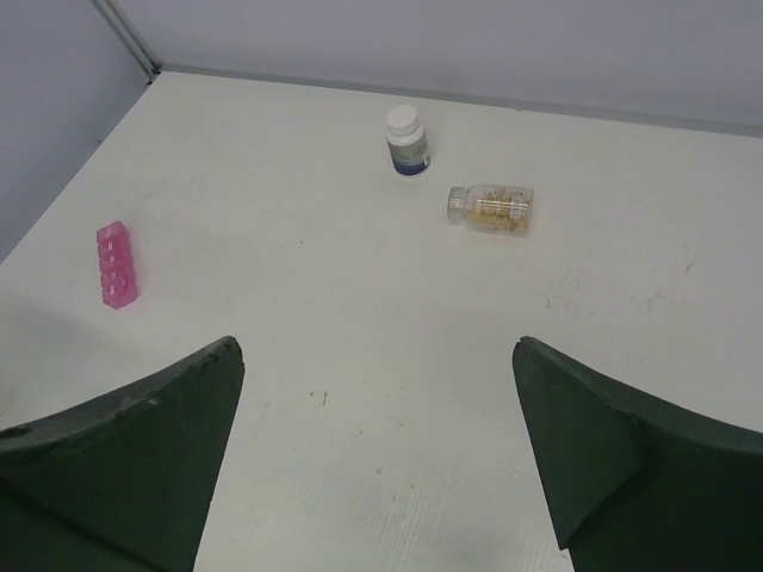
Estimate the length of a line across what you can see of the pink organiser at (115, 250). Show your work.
True size ≈ 4.4 cm
Edge pixels: (99, 267), (132, 262)
Size in the image = √((132 − 99)² + (267 − 262)²) = 33 px
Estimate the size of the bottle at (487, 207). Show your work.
True size ≈ 9.3 cm
Edge pixels: (449, 204), (529, 211)
Size in the image = √((529 − 449)² + (211 − 204)²) = 80 px
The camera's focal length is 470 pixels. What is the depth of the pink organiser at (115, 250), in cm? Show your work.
Depth = focal length × true size ÷ size in the image = 470 × 4.4 ÷ 33 = 62.7 cm
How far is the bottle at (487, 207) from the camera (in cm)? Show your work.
Depth = focal length × true size ÷ size in the image = 470 × 9.3 ÷ 80 = 54.6 cm
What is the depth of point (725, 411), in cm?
41.9
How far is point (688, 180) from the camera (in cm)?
54.1
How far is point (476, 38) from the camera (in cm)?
61.9
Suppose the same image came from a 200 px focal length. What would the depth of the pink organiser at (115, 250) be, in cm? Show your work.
Depth = focal length × true size ÷ size in the image = 200 × 4.4 ÷ 33 = 26.7 cm
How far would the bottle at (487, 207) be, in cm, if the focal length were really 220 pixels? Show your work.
Depth = focal length × true size ÷ size in the image = 220 × 9.3 ÷ 80 = 25.6 cm
